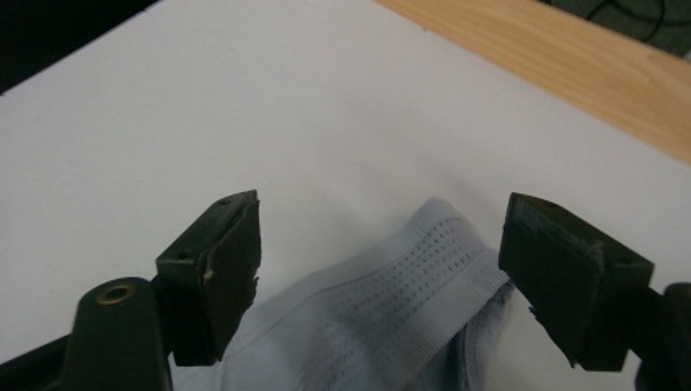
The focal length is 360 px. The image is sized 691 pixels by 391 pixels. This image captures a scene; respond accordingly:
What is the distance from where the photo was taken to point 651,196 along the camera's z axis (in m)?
0.172

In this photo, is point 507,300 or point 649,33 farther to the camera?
point 649,33

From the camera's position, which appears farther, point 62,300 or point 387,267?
point 62,300

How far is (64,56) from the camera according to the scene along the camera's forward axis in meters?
0.316

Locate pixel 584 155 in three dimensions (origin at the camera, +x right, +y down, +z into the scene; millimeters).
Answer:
(127, -21, 187)

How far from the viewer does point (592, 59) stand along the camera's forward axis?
0.795 feet

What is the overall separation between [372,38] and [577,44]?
14.6 centimetres

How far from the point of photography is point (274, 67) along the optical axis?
0.810 feet

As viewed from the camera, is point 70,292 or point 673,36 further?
point 673,36

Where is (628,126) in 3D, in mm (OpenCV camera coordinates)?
(173, -42, 214)

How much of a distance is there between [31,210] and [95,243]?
55mm

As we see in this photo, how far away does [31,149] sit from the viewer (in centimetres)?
23.6

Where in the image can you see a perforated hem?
[424,261]

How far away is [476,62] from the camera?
227 millimetres

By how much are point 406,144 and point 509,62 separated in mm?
113

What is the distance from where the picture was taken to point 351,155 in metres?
0.204

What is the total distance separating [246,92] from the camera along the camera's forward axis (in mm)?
239

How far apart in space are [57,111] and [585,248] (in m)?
0.318
